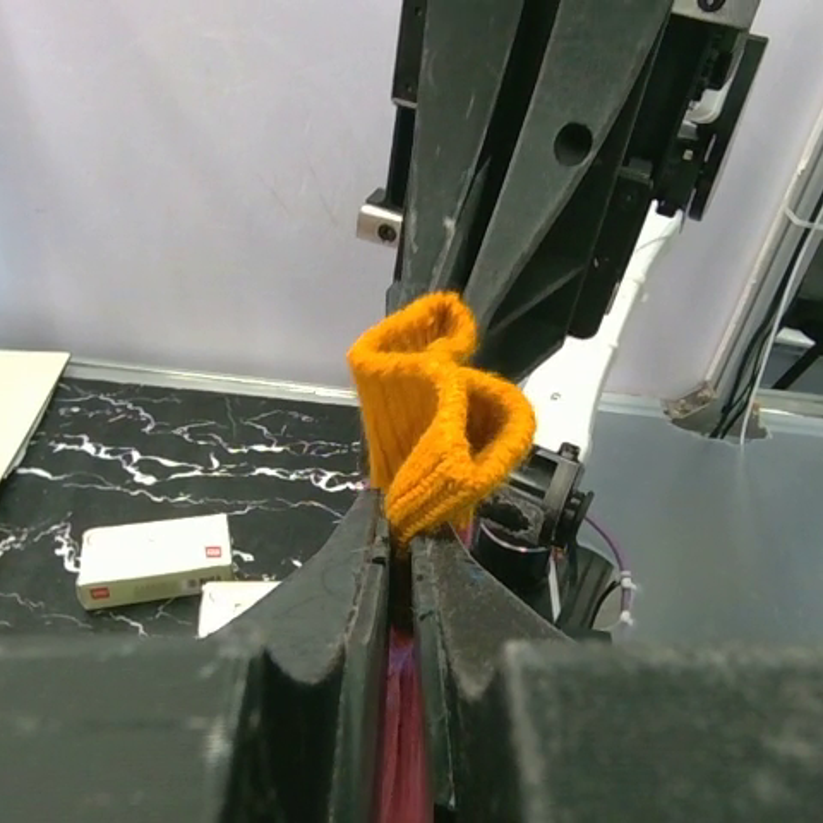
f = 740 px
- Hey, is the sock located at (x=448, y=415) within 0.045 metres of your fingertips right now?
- Yep
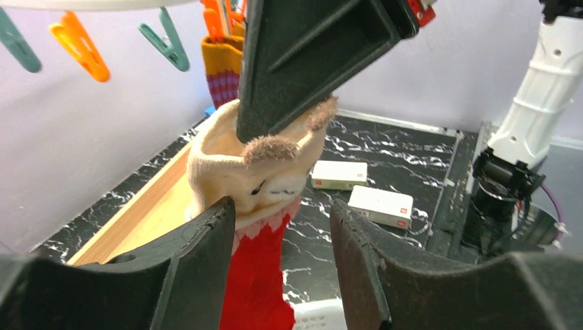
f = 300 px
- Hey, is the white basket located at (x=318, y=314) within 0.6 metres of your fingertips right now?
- Yep
